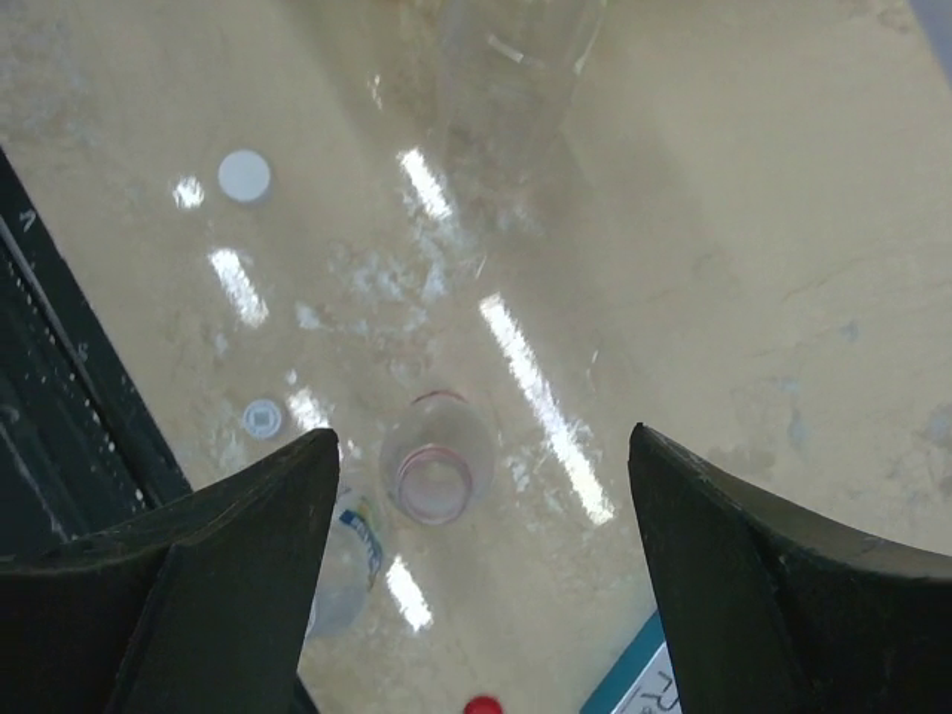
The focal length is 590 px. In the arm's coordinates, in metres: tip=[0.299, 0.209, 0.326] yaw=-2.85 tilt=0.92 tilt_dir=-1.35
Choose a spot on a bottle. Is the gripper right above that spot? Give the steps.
Bottle: at (438, 454)
Going straight down, the gripper lands at: (452, 405)
Gap right in the image ≈ -0.011 m
Gap up in the image ≈ -0.015 m
Image right, in the arm's axes = (cos(yaw), sin(yaw)) = (cos(-2.85), sin(-2.85)) = (-0.958, -0.287)
Image up, in the arm's axes = (-sin(yaw), cos(yaw)) = (0.287, -0.958)
Move = gap right × image right + gap up × image up = -0.011 × (-0.958, -0.287) + (-0.015) × (0.287, -0.958) = (0.006, 0.018) m
New position = tip + move = (0.299, 0.209) + (0.006, 0.018) = (0.305, 0.227) m
Distance to move = √(0.006² + 0.018²) = 0.019 m
Lined up (within 0.02 m)? 0.019 < 0.02, so yes
